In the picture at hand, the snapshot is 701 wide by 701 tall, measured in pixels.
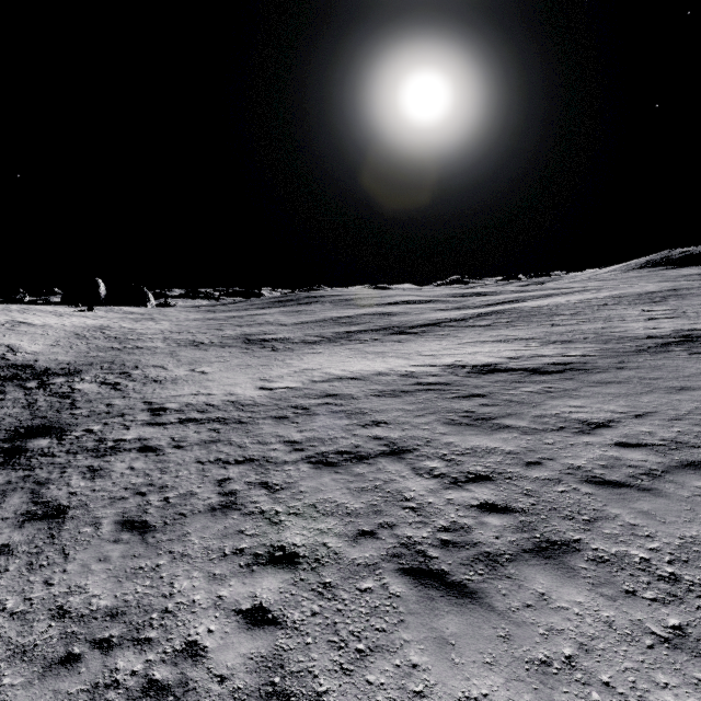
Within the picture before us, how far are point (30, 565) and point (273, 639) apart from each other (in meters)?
4.97

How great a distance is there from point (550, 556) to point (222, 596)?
15.4 ft

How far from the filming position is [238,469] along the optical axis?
8859mm

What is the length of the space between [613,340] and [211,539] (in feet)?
65.9

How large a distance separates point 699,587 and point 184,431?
1271 cm

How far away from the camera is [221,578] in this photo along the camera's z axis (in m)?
5.31

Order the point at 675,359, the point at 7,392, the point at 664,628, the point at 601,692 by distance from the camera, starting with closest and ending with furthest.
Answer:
the point at 601,692, the point at 664,628, the point at 675,359, the point at 7,392

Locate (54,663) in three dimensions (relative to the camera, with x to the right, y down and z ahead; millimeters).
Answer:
(-3609, 3809, 4270)

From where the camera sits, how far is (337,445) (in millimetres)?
9688

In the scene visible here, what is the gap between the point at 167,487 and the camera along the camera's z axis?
8.29 m

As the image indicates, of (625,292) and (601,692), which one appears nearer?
(601,692)

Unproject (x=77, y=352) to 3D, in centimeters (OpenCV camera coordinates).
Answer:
(-2429, 15, 3116)

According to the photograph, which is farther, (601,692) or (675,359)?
(675,359)

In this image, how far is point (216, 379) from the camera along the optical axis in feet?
66.1

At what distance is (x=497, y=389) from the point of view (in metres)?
13.2

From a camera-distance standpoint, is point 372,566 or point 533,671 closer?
point 533,671

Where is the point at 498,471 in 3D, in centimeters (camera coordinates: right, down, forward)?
(315, 257, 744)

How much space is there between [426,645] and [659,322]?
23497 millimetres

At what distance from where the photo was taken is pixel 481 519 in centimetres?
597

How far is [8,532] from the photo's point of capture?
7.19 m

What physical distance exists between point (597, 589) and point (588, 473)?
3090 millimetres

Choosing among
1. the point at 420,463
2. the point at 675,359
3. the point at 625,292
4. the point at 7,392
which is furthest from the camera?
the point at 625,292

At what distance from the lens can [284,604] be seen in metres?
4.75
